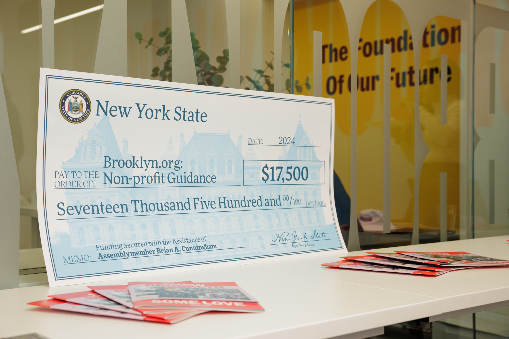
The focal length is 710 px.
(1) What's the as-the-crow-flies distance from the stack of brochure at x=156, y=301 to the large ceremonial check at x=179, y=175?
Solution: 0.56 m.
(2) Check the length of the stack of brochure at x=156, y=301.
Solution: 0.50 m.
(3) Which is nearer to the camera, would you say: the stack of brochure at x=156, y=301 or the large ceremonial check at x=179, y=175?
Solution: The stack of brochure.
